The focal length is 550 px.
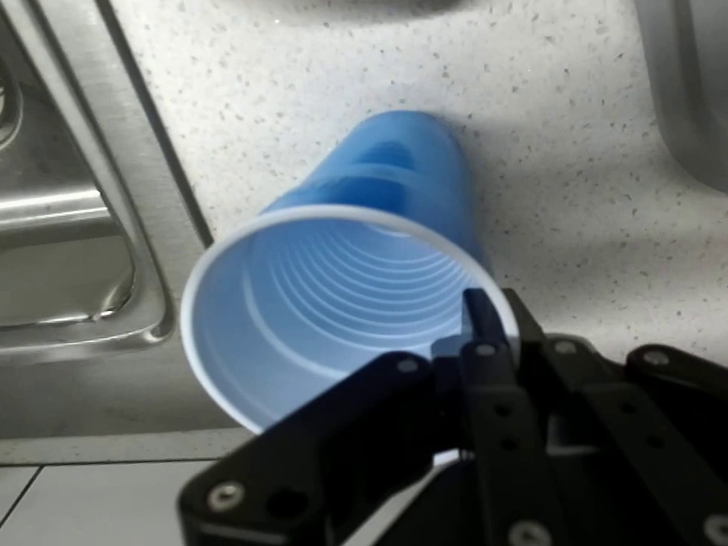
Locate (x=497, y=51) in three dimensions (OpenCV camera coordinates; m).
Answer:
(0.054, -0.089, 0.219)

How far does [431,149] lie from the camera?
0.20 m

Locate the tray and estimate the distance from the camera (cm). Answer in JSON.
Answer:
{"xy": [705, 152], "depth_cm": 21.6}

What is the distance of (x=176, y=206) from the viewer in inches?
11.11

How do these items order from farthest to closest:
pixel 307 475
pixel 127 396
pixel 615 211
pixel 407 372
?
pixel 127 396 → pixel 615 211 → pixel 407 372 → pixel 307 475

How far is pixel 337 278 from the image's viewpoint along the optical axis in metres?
0.21

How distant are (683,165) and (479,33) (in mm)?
99

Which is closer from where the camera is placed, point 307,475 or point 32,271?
point 307,475

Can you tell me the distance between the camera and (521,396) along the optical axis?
9.7 centimetres

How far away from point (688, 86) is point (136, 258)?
0.912 ft

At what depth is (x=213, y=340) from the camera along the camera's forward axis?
16.7cm

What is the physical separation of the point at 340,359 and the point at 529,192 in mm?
123

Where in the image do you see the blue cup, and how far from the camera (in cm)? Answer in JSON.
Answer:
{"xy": [349, 280], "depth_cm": 21.4}

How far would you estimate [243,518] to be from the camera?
0.08 meters

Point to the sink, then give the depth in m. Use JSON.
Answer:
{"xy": [117, 114], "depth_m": 0.256}

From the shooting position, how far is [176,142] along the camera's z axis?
0.26m

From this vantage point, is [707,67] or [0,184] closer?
[707,67]

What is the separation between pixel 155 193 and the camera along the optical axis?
279 millimetres

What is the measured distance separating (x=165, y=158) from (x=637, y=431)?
0.24m

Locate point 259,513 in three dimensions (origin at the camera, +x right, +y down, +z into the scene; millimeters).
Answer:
(-15, 35, 82)
